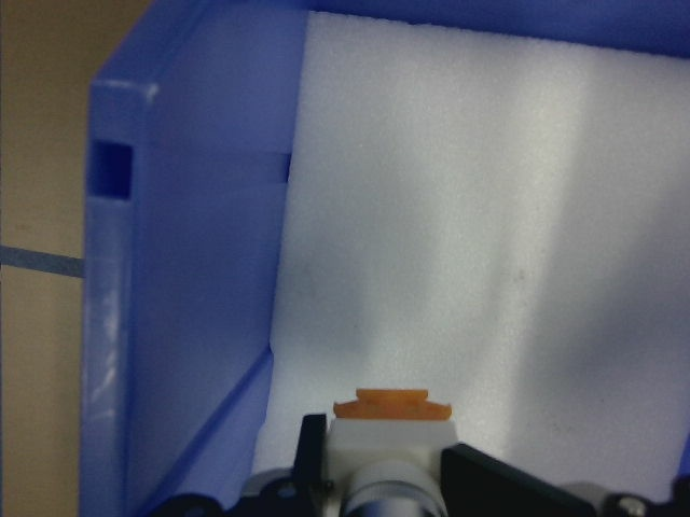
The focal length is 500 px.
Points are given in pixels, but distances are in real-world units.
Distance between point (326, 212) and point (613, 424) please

0.151 m

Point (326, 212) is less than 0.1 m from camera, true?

No.

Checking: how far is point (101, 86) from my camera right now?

Roughly 0.094 m from the viewpoint.

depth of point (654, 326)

I'd estimate 0.201 m.

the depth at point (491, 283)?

Estimated at 0.206 m.

